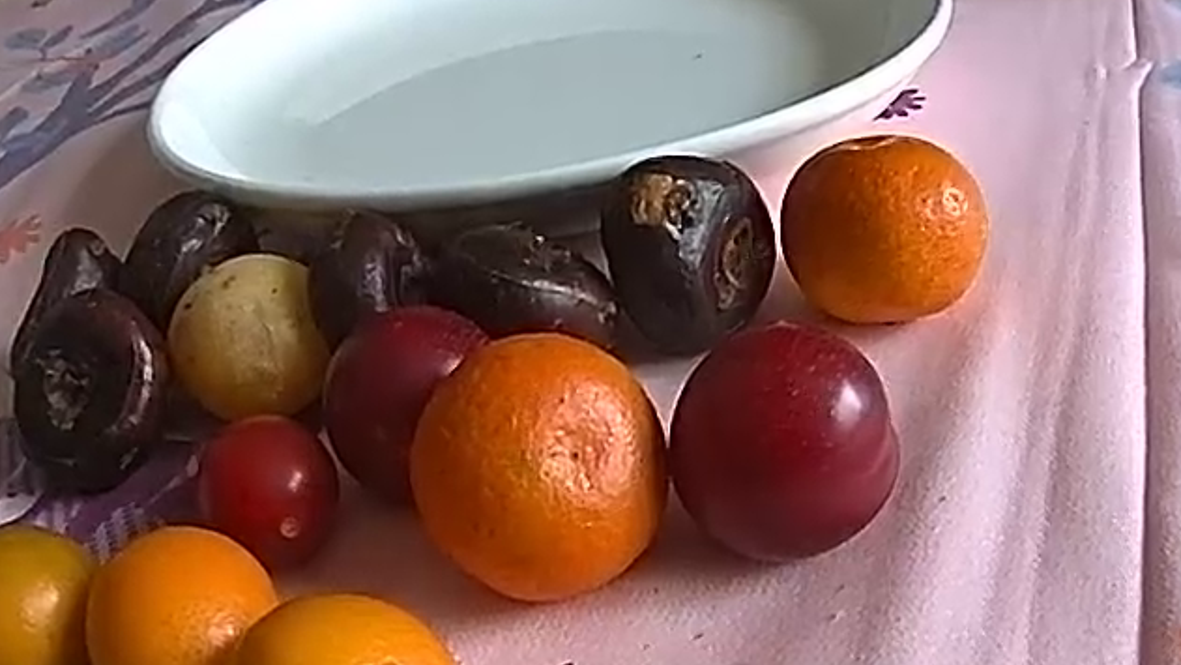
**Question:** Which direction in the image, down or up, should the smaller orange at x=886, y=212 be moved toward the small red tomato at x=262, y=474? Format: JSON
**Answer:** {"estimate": "down"}

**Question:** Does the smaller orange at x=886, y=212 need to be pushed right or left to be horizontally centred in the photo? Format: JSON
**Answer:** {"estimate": "left"}

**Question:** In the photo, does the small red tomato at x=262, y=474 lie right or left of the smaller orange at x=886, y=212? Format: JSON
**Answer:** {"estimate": "left"}

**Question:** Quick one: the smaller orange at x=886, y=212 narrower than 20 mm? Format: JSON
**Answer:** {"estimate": false}

